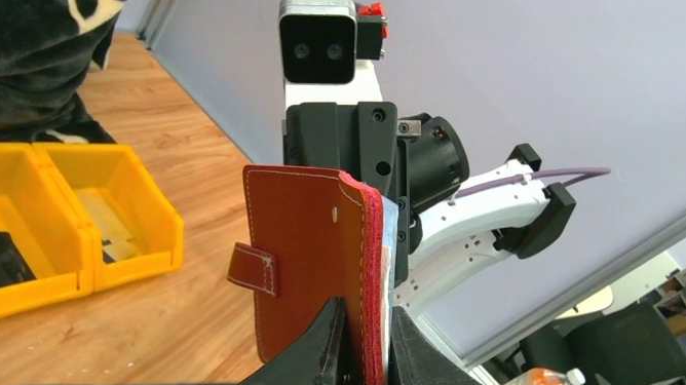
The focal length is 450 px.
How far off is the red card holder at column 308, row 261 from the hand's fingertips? The gap is 0.028m.
